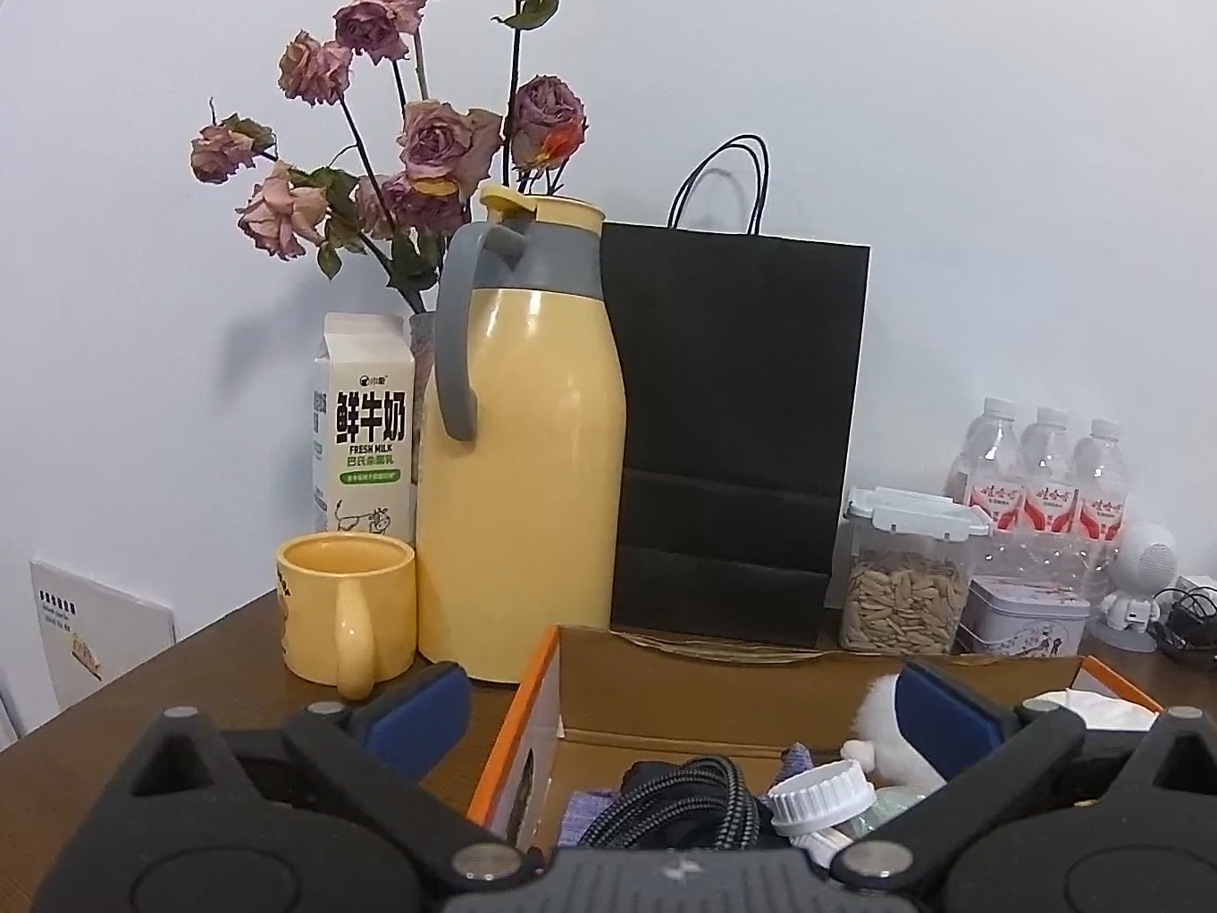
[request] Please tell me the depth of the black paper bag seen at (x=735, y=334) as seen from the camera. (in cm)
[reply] 51.4 centimetres.
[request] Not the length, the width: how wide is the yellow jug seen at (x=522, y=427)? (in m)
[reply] 0.131 metres.
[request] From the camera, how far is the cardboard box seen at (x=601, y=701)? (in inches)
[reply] 13.9 inches.
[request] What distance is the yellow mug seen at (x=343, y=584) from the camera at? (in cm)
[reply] 35.1 centimetres.
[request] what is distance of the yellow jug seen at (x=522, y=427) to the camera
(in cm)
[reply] 38.9 centimetres.
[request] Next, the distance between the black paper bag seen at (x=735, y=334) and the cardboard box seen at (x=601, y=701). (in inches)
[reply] 11.9 inches.
